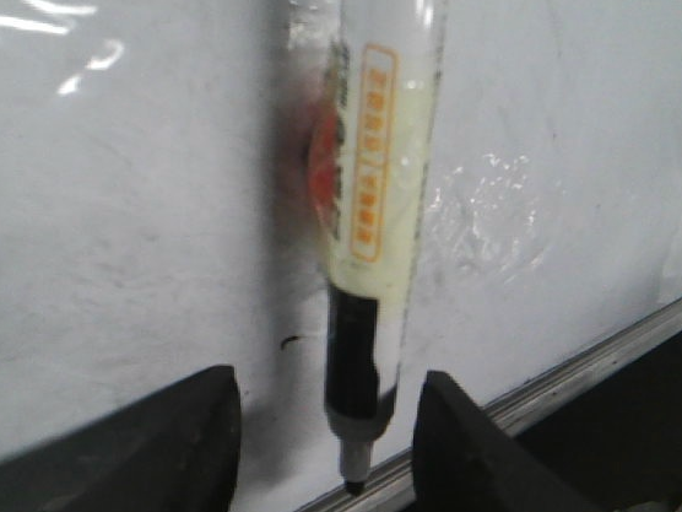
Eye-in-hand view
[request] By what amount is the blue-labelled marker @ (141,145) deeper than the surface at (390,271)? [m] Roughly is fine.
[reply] Not in the image
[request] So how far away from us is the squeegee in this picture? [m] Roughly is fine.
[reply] Squeegee not visible
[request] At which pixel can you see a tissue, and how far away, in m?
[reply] No tissue visible
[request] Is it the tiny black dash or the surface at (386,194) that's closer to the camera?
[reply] surface at (386,194)
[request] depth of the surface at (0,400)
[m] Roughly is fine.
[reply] 0.10
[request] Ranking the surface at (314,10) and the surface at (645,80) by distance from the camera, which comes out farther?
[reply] surface at (645,80)
